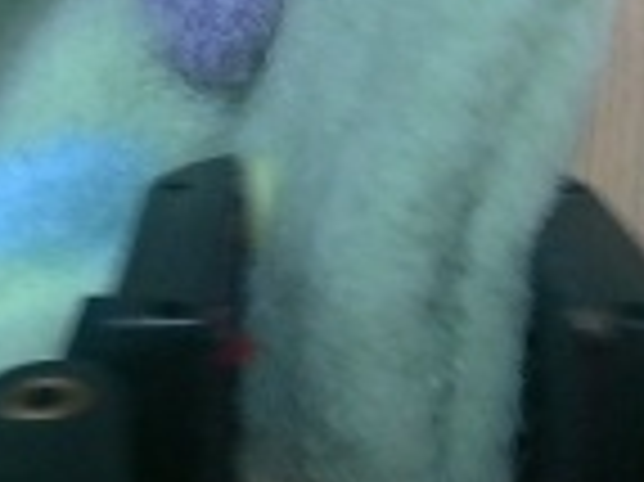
<question>Distance of the spot at (520, 159) relative to the spot at (11, 38)? Answer in metres. Digits only.</question>
<answer>0.05</answer>
<question>Estimate how far from the lens the spot at (520, 159) is. Answer in metres. Digits only.</question>
<answer>0.09</answer>
<question>Give me the direct distance from the spot at (367, 231) to the spot at (276, 209). Answer in metres. Digits only.</question>
<answer>0.01</answer>
<question>For this image, determine the depth of the spot at (11, 38). Answer in metres. Digits only.</question>
<answer>0.10</answer>
<question>How far is the spot at (421, 101) from me, looking through this camera? Answer in metres. Digits only.</question>
<answer>0.09</answer>
<question>How far would I have to move to get from the spot at (146, 132) to the spot at (421, 101) in a straight line? Answer in metres. Digits only.</question>
<answer>0.03</answer>
